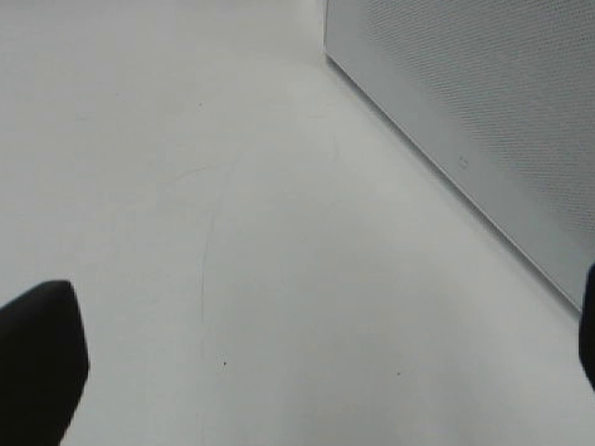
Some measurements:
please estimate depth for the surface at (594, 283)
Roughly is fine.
0.11 meters
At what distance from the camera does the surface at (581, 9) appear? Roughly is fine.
0.29 meters
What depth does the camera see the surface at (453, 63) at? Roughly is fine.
0.39 meters
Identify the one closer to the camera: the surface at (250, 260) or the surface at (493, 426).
the surface at (493, 426)
